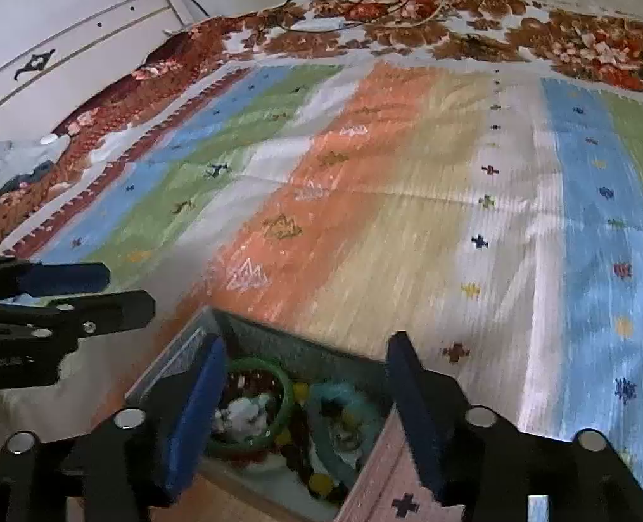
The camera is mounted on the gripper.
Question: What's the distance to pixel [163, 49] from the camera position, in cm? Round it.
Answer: Pixel [163, 49] sits about 101 centimeters away.

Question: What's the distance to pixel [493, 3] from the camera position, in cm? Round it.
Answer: Pixel [493, 3] sits about 75 centimeters away.

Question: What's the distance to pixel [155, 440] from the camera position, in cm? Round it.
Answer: Pixel [155, 440] sits about 7 centimeters away.

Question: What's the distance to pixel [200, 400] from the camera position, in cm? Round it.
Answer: Pixel [200, 400] sits about 9 centimeters away.

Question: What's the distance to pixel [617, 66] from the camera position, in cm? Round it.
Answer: Pixel [617, 66] sits about 56 centimeters away.

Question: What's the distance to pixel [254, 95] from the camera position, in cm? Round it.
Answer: Pixel [254, 95] sits about 67 centimeters away.

